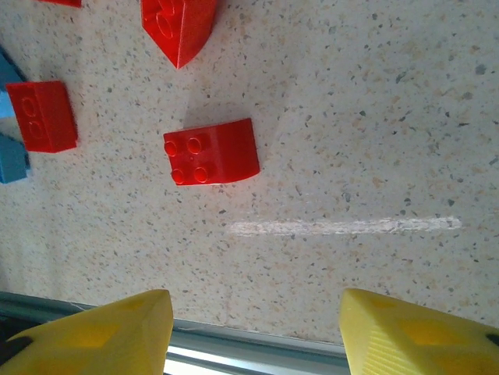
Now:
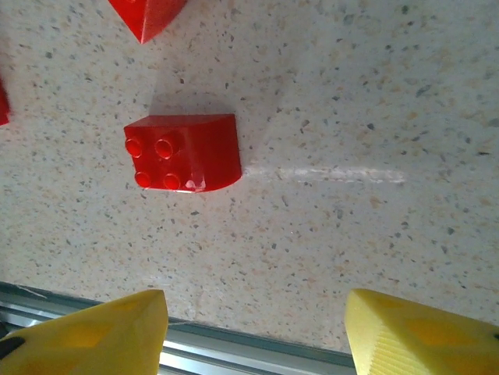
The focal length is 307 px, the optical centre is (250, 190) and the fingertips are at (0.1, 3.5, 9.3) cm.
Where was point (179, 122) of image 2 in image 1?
[206, 126]
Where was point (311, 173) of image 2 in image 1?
[318, 162]
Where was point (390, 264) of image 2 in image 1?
[401, 243]
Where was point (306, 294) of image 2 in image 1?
[326, 284]
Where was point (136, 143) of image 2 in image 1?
[173, 144]
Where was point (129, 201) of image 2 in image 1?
[167, 207]
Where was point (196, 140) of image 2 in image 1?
[219, 137]
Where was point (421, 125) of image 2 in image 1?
[404, 106]
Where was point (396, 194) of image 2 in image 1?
[394, 172]
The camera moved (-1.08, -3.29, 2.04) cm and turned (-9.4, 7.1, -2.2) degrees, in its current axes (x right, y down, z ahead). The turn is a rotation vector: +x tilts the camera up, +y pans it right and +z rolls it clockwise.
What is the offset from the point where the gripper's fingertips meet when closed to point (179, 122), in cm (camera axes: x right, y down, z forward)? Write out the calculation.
In image 1: (206, 126)
Lens distortion: small
Corrected for the turn = (206, 126) rotated by (9.4, -7.1, 2.2) degrees = (167, 66)
Parallax in y = 66 - 122 = -56 px
Pixels from centre = 66 - 190 = -124 px
Depth = (focal length * move down - pixels from centre * move ahead) / parallax = (307 * (-3.29) - (-124) * 2.04) / (-56) = (-1010.03 - (-252.96)) / (-56) = -757.07 / (-56) = 13.5 cm
Right of the camera = (x - centre x) * depth / focal length = (179 - 250) * 13.5 / 307 = -3.1 cm
Down from the camera = (y - centre y) * depth / focal length = (122 - 190) * 13.5 / 307 = -3.0 cm
Offset = (right, down, depth) - fingertips = (-3.1, -3.0, 13.5) - (0.1, 3.5, 9.3) = (-3.2, -6.5, 4.2) cm
Would closing now pinch that exact spot? no
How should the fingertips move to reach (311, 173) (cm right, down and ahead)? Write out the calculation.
In image 1: (318, 162)
Lens distortion: small
Corrected for the turn = (318, 162) rotated by (9.4, -7.1, 2.2) degrees = (282, 113)
Parallax in y = 113 - 173 = -60 px
Pixels from centre = 113 - 190 = -77 px
Depth = (focal length * move down - pixels from centre * move ahead) / parallax = (307 * (-3.29) - (-77) * 2.04) / (-60) = (-1010.03 - (-157.08)) / (-60) = -852.95 / (-60) = 14.2 cm
Right of the camera = (x - centre x) * depth / focal length = (311 - 250) * 14.2 / 307 = 2.8 cm
Down from the camera = (y - centre y) * depth / focal length = (173 - 190) * 14.2 / 307 = -0.8 cm
Offset = (right, down, depth) - fingertips = (2.8, -0.8, 14.2) - (0.1, 3.5, 9.3) = (2.7, -4.3, 4.9) cm
Would closing now pinch that exact spot? no
